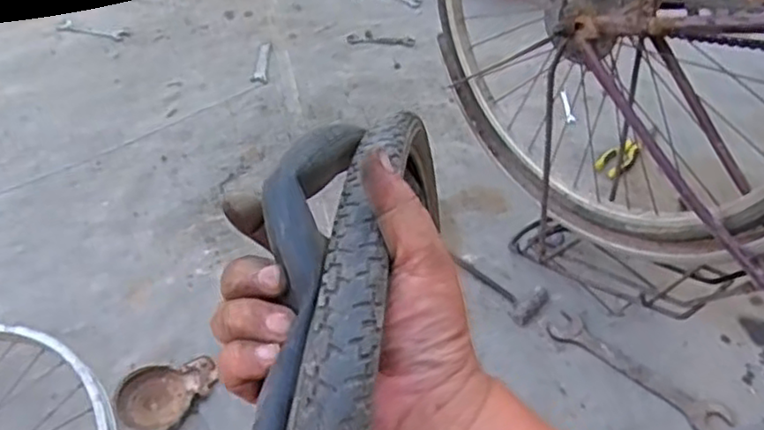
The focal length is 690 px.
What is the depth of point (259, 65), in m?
1.484
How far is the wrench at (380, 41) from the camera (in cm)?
159.2
